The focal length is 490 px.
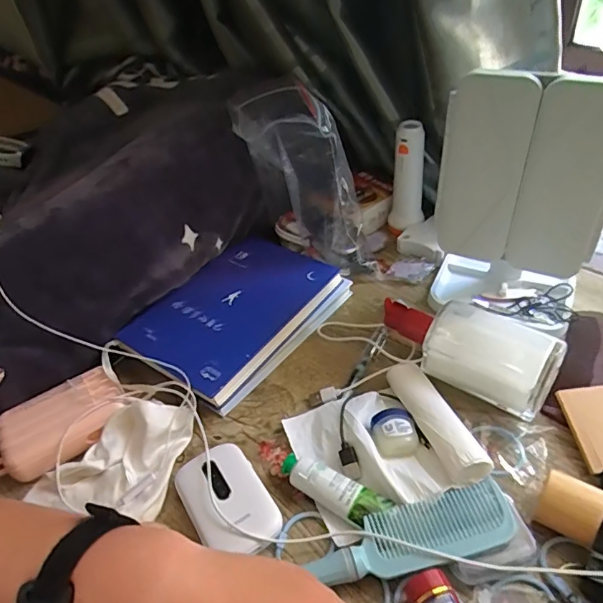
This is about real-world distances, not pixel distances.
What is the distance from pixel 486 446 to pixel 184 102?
52.0 cm

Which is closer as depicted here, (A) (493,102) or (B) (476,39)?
(A) (493,102)

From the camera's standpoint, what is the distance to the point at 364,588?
34.1 cm

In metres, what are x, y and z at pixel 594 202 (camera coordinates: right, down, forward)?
(0.245, -0.083, 0.412)

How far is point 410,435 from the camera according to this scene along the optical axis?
40.3 centimetres

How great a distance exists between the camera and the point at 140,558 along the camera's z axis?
27.0cm

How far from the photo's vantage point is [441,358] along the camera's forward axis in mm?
436

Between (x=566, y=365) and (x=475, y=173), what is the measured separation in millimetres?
195

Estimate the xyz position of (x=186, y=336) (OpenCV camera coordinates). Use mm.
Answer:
(-115, 36, 494)

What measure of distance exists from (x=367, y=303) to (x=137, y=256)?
255mm

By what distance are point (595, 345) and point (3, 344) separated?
1.788ft

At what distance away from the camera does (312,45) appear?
0.602 m

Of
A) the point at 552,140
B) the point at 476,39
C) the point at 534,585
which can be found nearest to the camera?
the point at 534,585

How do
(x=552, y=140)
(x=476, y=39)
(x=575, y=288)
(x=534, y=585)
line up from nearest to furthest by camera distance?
1. (x=534, y=585)
2. (x=552, y=140)
3. (x=476, y=39)
4. (x=575, y=288)

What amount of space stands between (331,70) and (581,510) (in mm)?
543

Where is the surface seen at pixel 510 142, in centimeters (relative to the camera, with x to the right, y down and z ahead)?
(17.8, -13.5, 41.8)

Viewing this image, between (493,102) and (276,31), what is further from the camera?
(276,31)

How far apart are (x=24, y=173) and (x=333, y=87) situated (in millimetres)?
401

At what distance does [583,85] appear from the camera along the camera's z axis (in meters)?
0.368

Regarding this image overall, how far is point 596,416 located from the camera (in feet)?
1.306

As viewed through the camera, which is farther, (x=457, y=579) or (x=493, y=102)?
(x=493, y=102)

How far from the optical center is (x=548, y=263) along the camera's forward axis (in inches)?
18.14

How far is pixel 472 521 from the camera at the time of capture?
1.124 feet
